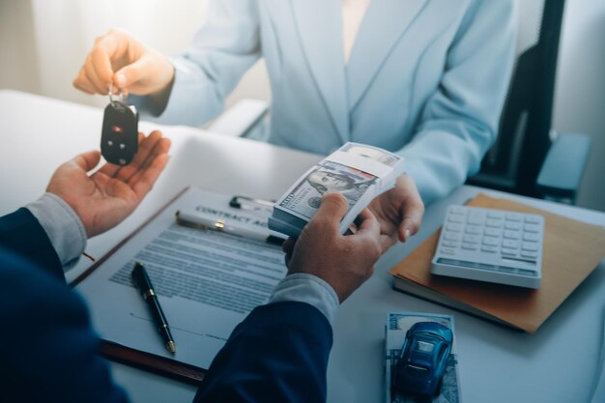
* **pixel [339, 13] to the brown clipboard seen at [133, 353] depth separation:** 44.0 centimeters
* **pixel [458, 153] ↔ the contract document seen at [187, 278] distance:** 45.1 centimeters
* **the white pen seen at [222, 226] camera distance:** 103.7 centimeters
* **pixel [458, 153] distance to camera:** 121.7 centimeters
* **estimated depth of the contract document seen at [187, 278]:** 95.7 centimeters
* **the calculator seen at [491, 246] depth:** 97.5 centimeters
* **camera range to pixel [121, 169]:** 111.3 centimeters
